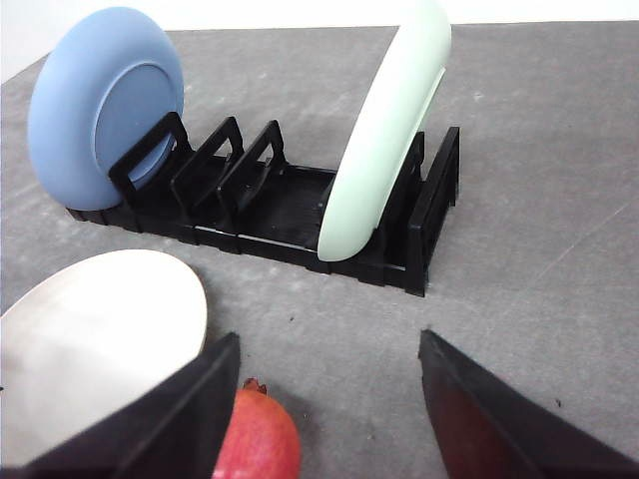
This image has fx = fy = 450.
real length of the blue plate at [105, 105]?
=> 180 mm or so.
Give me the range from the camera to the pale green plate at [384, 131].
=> Approximately 247 mm.
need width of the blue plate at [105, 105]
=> It's about 110 mm across.
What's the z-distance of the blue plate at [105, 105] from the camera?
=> Estimated at 388 mm.
